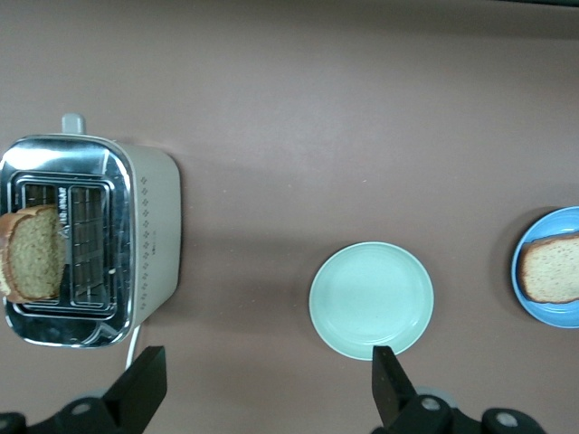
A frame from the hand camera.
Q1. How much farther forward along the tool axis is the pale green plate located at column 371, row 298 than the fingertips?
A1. approx. 40.9 cm

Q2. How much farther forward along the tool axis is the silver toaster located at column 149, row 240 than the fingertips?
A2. approx. 27.8 cm

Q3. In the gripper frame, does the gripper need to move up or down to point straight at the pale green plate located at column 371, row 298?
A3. down

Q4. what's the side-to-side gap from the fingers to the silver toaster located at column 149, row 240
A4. 17.0 cm left

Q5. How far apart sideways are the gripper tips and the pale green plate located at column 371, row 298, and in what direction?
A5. 14.0 cm right

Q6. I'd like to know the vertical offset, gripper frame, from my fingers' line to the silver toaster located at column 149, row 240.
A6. 1.4 cm up

